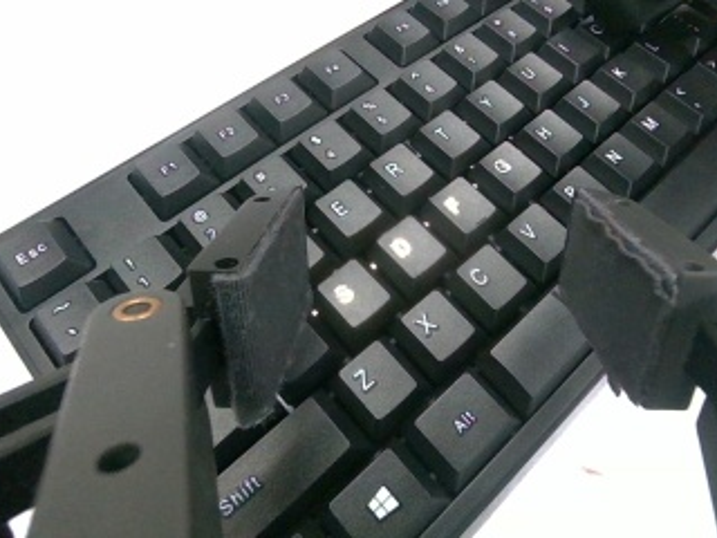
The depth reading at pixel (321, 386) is 4.4 inches.
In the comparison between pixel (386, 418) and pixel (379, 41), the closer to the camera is pixel (386, 418).
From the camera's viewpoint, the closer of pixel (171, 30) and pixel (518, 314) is pixel (518, 314).
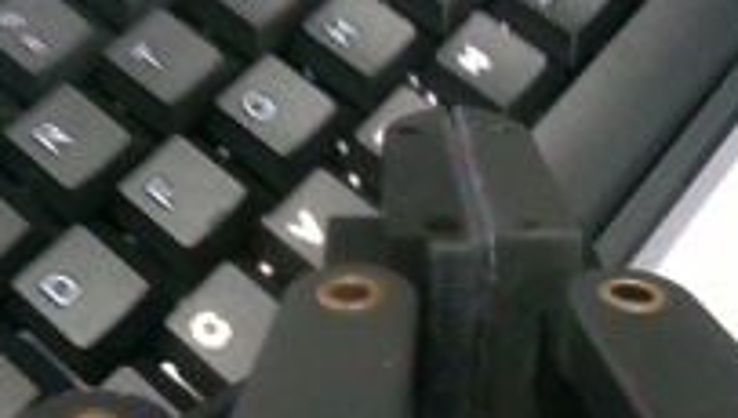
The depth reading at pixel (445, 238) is 3.2 inches.
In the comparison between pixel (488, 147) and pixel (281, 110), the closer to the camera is pixel (488, 147).
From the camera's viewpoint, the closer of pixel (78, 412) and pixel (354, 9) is pixel (78, 412).
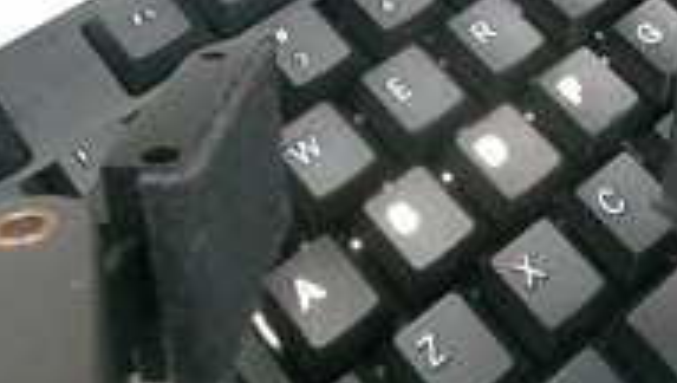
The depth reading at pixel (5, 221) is 2.9 inches.
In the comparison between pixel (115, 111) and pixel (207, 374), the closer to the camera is pixel (207, 374).
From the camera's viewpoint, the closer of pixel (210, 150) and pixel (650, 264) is pixel (210, 150).
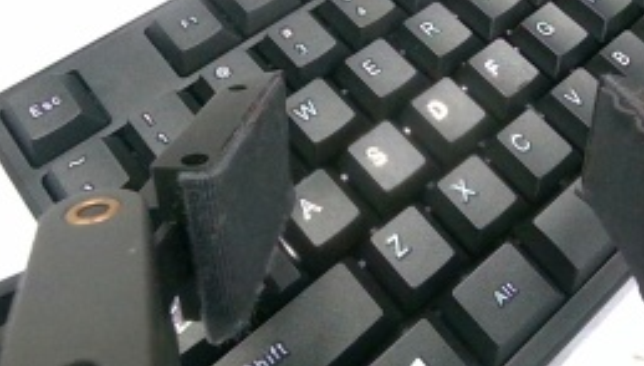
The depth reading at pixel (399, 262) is 4.3 inches.
